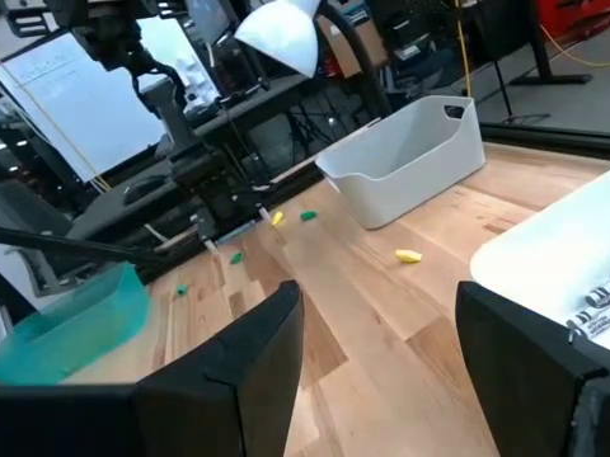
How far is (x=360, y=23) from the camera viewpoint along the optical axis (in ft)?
7.220

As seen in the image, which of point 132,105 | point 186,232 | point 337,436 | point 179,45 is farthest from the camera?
point 132,105

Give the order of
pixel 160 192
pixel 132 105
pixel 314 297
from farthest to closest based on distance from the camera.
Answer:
pixel 132 105
pixel 160 192
pixel 314 297

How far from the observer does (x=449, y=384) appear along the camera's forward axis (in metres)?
0.263

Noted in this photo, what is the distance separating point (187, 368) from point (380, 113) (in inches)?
26.45

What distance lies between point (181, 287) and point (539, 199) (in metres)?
0.502

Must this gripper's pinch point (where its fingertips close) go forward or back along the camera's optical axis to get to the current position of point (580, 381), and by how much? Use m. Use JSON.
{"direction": "back", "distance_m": 0.052}

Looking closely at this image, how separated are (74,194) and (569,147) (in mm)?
3653

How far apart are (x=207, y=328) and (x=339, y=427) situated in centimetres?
25.4

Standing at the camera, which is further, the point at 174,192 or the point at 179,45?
the point at 179,45

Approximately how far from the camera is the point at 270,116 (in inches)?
44.10

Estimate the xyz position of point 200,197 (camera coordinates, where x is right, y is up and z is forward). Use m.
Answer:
(-0.175, 0.053, 0.719)

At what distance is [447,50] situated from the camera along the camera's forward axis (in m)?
2.338

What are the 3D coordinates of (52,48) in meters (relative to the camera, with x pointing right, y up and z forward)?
(-1.660, 1.190, 2.885)

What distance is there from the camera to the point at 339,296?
0.412 m

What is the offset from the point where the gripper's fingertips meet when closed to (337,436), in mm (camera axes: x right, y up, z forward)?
(0, -121, 167)

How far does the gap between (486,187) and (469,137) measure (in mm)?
66

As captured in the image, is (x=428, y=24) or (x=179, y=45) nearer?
(x=428, y=24)

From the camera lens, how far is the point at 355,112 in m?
3.369

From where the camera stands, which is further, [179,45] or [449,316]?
[179,45]

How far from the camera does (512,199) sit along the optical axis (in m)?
0.402

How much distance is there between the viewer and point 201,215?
2.670 feet

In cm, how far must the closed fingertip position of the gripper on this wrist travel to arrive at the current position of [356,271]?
33.1

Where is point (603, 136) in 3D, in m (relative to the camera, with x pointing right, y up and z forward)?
(0.301, 0.093, 0.385)

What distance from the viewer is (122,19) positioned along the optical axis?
0.501 metres

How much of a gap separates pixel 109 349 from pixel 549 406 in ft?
1.977

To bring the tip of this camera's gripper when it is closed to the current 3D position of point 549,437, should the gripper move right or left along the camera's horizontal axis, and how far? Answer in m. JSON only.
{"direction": "right", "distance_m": 0.017}
